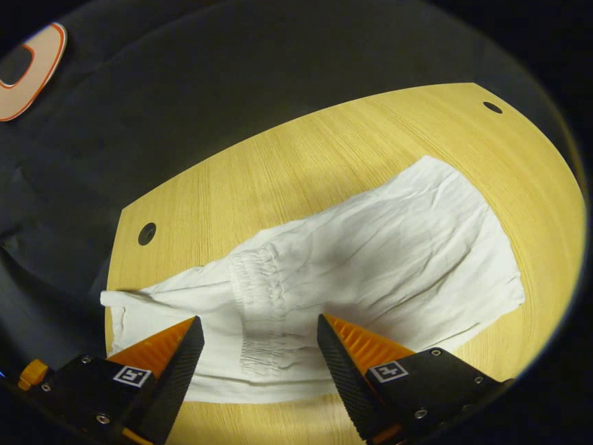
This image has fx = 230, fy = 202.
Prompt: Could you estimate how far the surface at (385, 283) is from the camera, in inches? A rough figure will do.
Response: Depth: 7 inches.

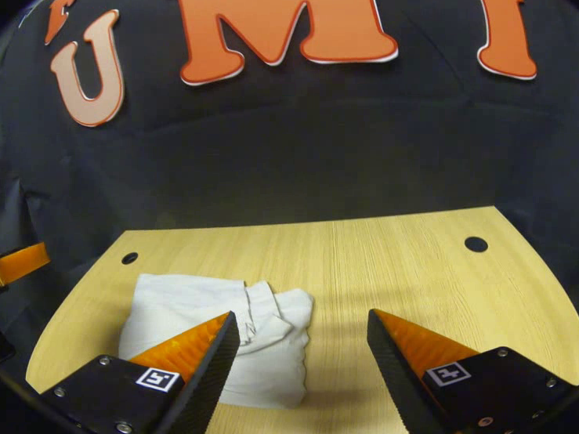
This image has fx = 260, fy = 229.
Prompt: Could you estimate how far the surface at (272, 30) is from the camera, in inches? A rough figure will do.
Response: Depth: 11 inches.

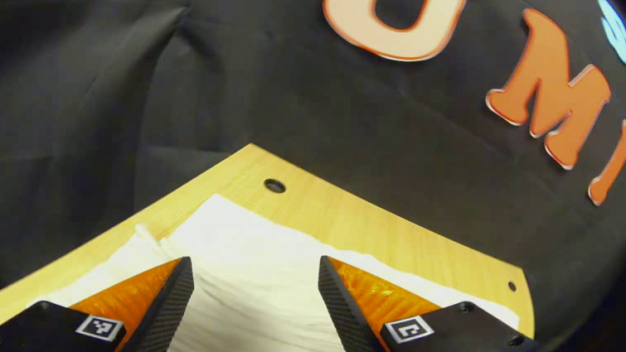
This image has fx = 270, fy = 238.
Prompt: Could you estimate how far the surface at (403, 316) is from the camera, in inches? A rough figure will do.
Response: Depth: 4 inches.

